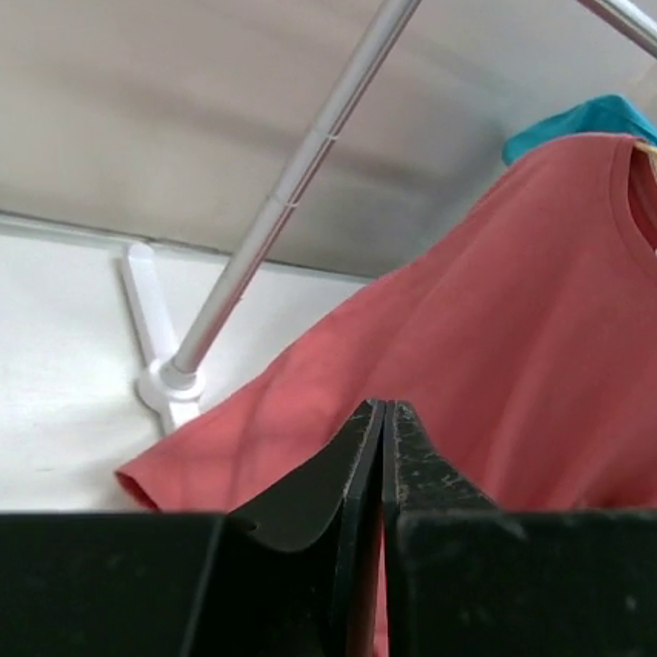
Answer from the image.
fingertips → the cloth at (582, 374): 41 cm
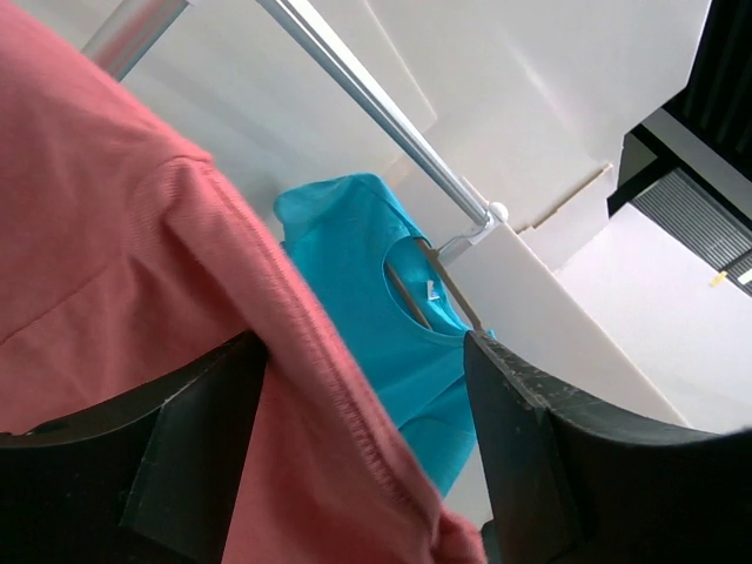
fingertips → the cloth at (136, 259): 7 cm
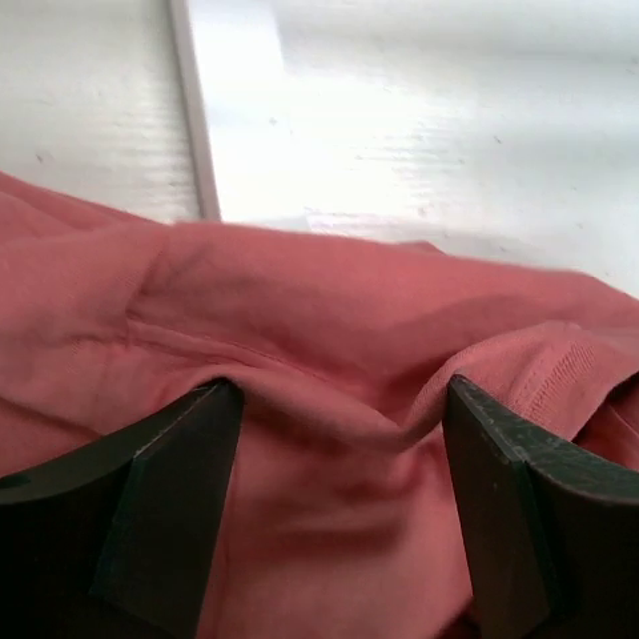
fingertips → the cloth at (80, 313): 7 cm
